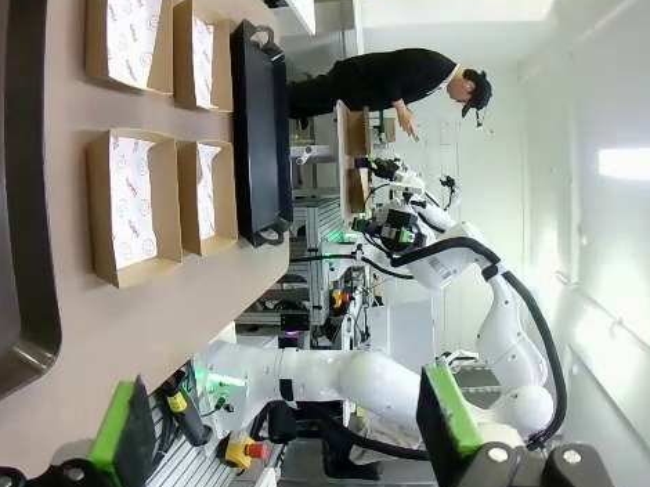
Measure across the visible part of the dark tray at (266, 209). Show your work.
Physical span ≈ 40.8 cm
Opposite edges: (255, 26), (266, 243)
Span in pixels = √((266 − 255)² + (243 − 26)²) = 217 px
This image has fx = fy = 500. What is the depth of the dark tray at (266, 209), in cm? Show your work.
Depth = focal length × physical span / span in pixels = 500 × 40.8 / 217 = 94.0 cm
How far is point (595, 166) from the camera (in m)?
3.209
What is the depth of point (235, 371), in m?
0.992
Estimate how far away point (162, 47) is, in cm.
54.4
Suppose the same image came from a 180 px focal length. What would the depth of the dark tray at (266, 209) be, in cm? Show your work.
Depth = focal length × physical span / span in pixels = 180 × 40.8 / 217 = 33.8 cm
